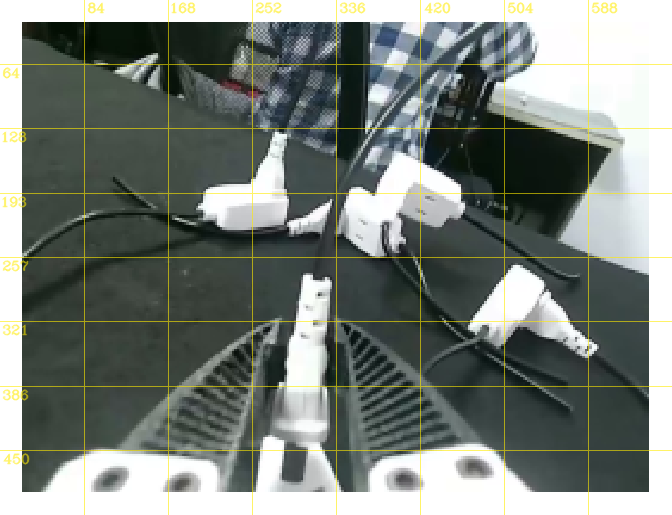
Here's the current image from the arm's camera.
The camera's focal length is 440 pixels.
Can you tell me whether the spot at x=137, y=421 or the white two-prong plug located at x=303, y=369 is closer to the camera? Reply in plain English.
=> The white two-prong plug located at x=303, y=369 is closest.
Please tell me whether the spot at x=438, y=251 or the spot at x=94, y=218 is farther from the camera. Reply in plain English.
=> the spot at x=438, y=251
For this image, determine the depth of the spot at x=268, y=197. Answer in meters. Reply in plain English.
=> About 0.271 meters from the camera.
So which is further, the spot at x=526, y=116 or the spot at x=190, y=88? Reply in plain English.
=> The spot at x=526, y=116 sits farther back.
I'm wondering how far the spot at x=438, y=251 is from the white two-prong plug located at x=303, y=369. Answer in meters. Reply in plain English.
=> Looks like 0.203 meters.
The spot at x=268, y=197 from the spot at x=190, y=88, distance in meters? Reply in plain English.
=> I'd say 0.422 meters.
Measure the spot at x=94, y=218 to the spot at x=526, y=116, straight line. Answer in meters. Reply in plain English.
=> It's about 1.149 meters.
